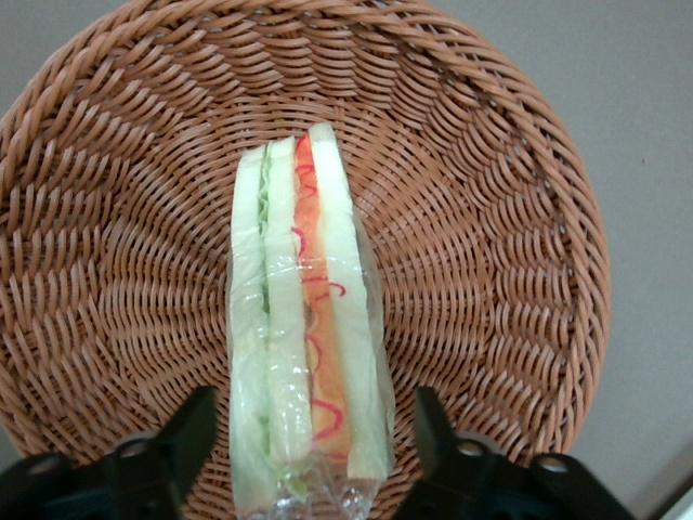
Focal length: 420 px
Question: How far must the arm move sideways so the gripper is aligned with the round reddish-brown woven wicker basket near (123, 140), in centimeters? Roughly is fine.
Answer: left by 10 cm

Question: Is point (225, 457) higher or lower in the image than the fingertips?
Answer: lower

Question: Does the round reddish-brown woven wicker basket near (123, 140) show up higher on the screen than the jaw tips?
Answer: yes

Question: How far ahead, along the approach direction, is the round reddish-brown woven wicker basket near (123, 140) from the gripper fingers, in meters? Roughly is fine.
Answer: 0.06 m

